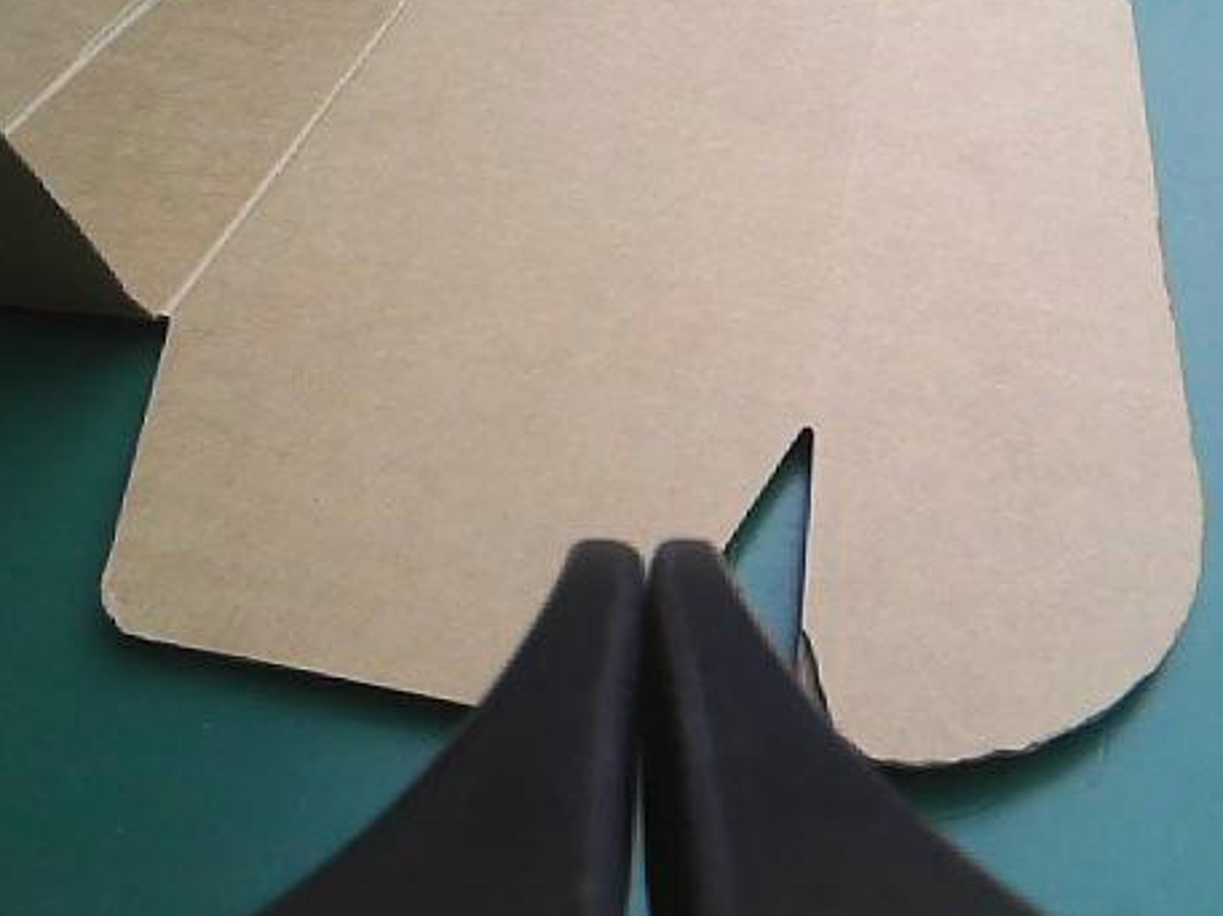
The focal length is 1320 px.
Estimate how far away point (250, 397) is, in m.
0.353
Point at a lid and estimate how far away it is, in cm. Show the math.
Pixel: (659, 188)
Opposite edges: (243, 226), (1177, 351)
Size in pixels = sqrt((1177 - 243)^2 + (351 - 226)^2) = 942 px
Actual size ≈ 28.0 cm
Distance = focal length * actual size / size in pixels = 1320 * 28.0 / 942 = 39.2 cm
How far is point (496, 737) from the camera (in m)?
0.085
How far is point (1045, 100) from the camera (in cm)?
48.5
